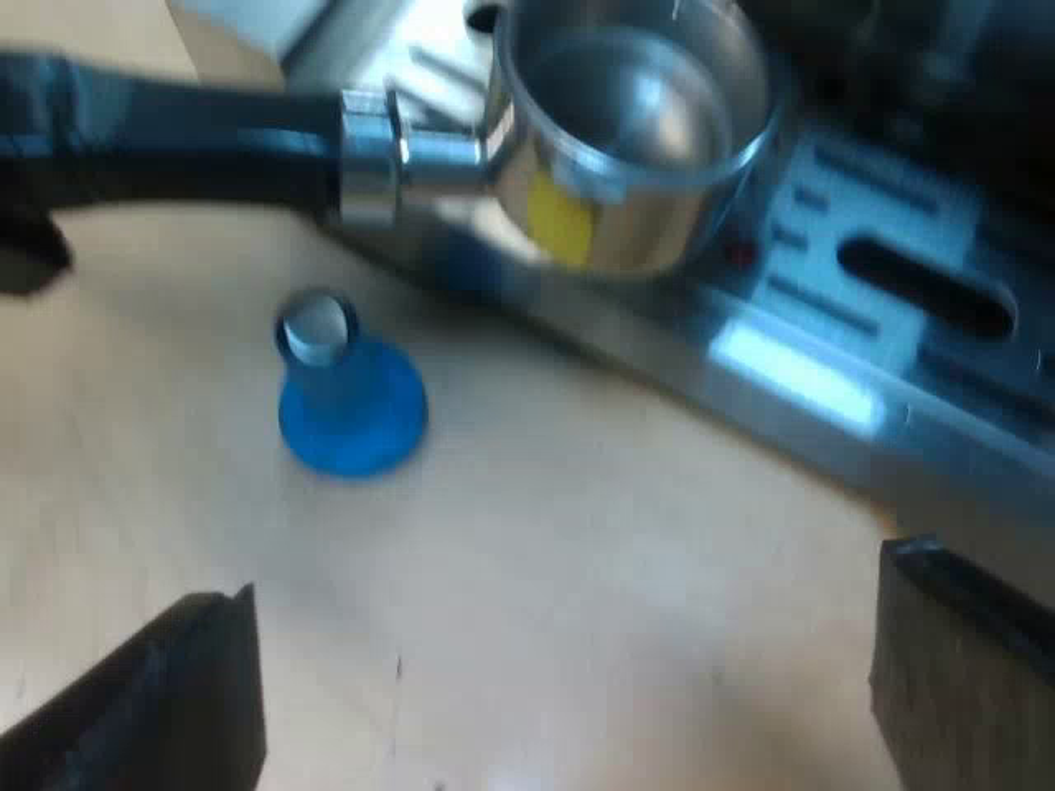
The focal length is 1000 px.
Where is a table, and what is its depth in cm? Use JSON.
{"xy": [577, 544], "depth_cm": 34.1}
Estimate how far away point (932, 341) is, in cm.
30.3
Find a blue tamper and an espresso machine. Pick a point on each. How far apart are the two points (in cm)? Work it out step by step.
Blue tamper: pixel (350, 396), depth ≈ 31.4 cm
Espresso machine: pixel (858, 330), depth ≈ 30.5 cm
Gap in the image plane ≈ 15.6 cm
Depth gap = 31.4 - 30.5 = 0.9 cm
Straight-line distance = √(gap in the image plane² + depth gap²) = √(15.6² + 0.9²) = 15.6 cm
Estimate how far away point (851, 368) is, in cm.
30.1
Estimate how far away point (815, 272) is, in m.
0.31
